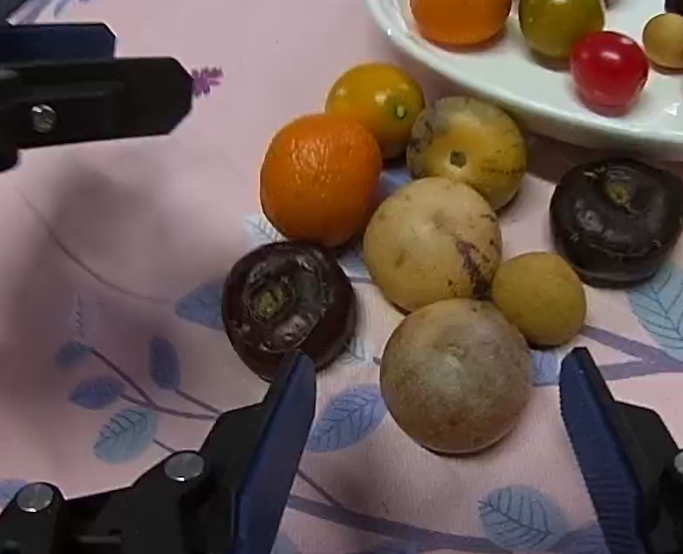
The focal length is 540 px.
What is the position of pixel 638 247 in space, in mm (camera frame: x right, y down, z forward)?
(88, -8, 143)

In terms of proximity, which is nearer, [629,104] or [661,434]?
[661,434]

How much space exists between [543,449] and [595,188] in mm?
83

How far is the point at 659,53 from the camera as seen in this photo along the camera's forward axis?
19.0cm

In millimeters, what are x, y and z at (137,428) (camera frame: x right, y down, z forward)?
(-68, 50, 164)

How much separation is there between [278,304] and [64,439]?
9.4 centimetres

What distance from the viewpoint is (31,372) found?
0.18 m

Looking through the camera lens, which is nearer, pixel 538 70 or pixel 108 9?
pixel 538 70

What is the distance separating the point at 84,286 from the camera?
0.20 metres

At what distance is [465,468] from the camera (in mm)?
140

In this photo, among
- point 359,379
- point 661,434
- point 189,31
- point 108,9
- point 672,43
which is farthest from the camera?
point 108,9

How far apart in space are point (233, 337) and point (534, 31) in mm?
170

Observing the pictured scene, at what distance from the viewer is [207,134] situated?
239mm

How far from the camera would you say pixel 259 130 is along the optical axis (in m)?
0.23

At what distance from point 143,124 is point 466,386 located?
0.319 feet

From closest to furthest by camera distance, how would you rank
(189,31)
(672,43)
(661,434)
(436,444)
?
1. (661,434)
2. (436,444)
3. (672,43)
4. (189,31)

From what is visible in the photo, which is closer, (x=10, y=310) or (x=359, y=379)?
(x=359, y=379)

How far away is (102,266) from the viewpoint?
0.20 metres

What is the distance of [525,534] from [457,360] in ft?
0.17

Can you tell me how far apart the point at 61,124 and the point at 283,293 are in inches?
3.28

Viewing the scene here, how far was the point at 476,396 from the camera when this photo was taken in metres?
0.12

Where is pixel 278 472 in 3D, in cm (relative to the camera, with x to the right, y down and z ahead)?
(-1.3, 3.6, 9.7)

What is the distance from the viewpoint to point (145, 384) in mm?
173
